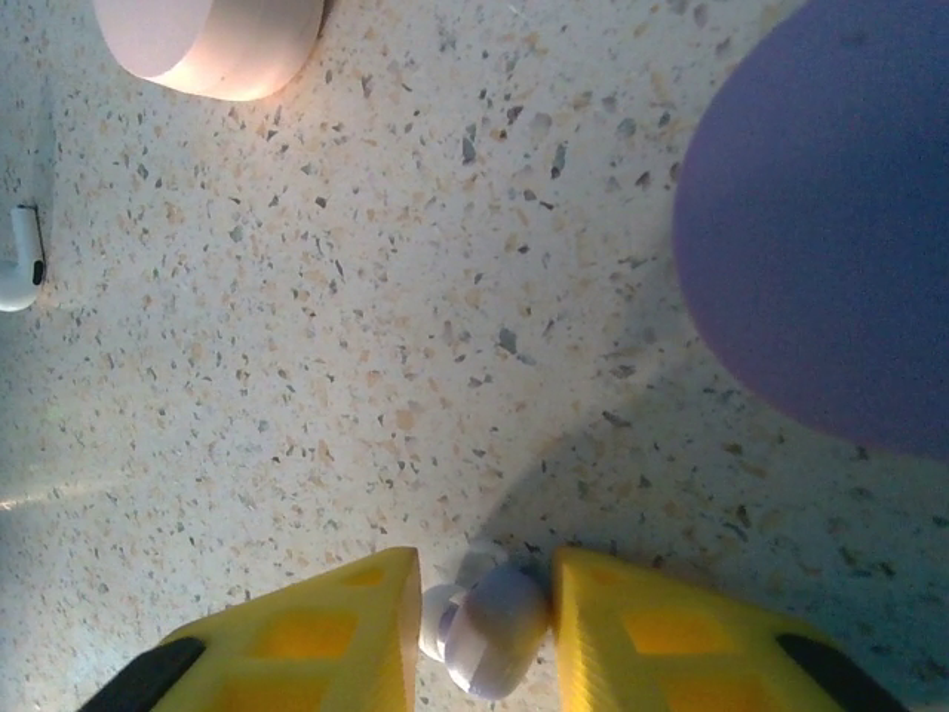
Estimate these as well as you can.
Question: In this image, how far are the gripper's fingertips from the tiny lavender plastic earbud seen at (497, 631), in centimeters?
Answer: 0.8

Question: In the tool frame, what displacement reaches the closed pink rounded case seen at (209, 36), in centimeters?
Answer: left: 4.4, then up: 7.8, then forward: 3.6

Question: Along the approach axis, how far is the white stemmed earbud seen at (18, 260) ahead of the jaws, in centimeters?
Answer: 10.4

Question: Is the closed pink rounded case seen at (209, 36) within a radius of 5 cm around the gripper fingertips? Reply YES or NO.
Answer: NO.

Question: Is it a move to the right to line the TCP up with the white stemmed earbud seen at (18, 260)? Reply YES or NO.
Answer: NO.

